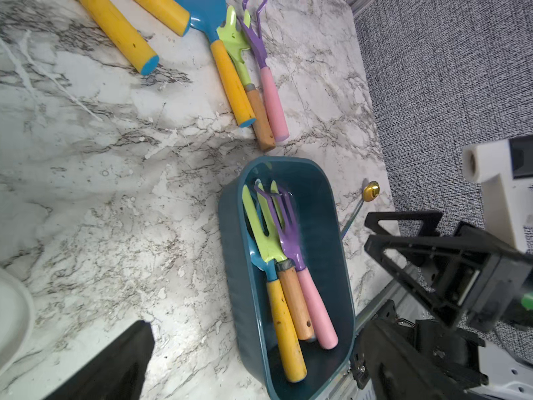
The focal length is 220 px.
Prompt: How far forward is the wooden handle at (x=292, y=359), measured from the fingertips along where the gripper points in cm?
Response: 8.2

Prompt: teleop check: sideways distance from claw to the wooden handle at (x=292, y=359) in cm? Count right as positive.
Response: 4.2

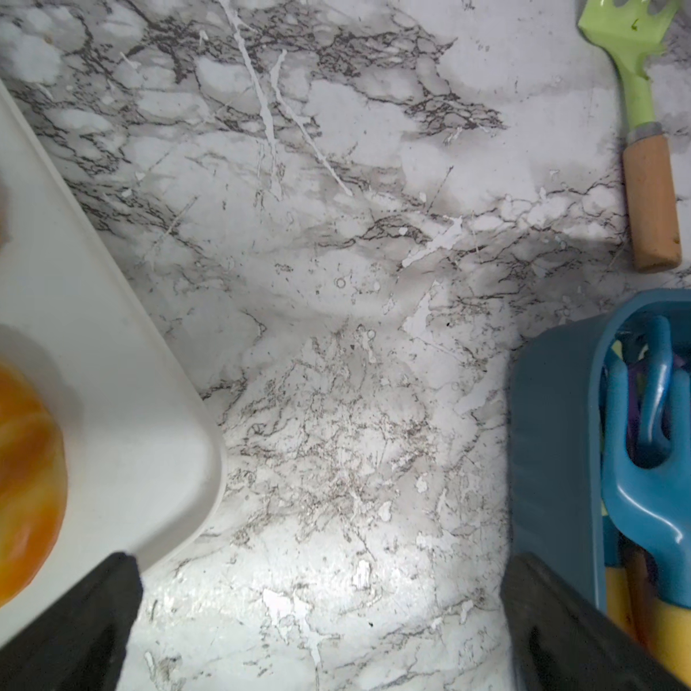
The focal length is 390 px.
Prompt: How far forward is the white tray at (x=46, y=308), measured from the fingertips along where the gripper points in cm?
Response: 9.4

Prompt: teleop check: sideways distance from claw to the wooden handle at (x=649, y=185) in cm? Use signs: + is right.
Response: 20.6

